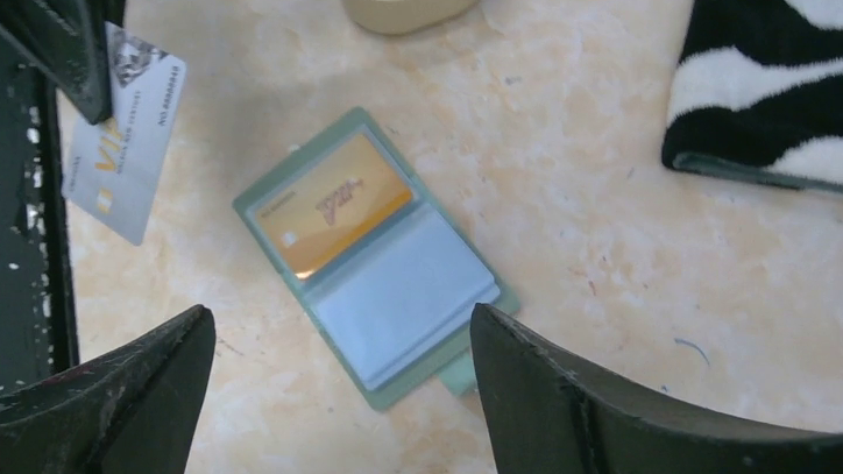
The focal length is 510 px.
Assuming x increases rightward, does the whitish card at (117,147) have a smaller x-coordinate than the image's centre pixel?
yes
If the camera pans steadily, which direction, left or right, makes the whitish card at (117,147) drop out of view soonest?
right
